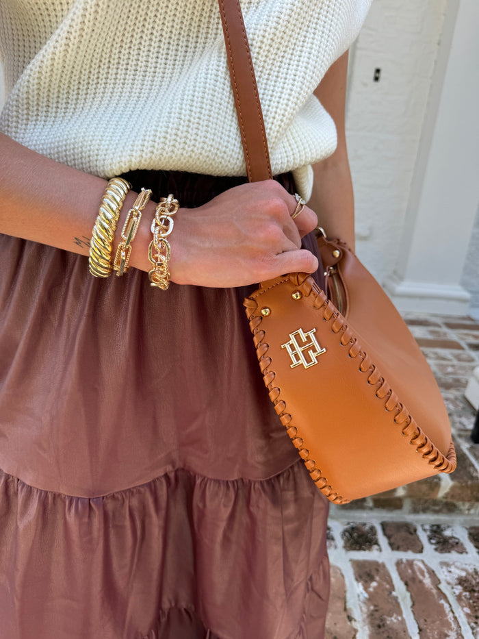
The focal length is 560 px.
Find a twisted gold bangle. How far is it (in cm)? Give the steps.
Position in the image: (107, 227)
Opposite edges: (95, 277), (118, 177)
Size in pixels = √((118 - 95)² + (277 - 177)²) = 103 px
Physical size ≈ 6.5 cm
Distance from the camera = focal length · physical size / size in pixels = 560 · 6.5 / 103 = 35.3 cm
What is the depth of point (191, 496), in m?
0.479
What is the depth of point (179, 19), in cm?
40.0
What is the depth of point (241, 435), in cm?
45.1
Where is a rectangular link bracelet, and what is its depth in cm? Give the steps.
Position in the image: (130, 232)
Opposite edges: (117, 274), (144, 188)
Size in pixels = √((144 - 117)² + (274 - 188)²) = 90 px
Physical size ≈ 5.8 cm
Distance from the camera = focal length · physical size / size in pixels = 560 · 5.8 / 90 = 36.1 cm
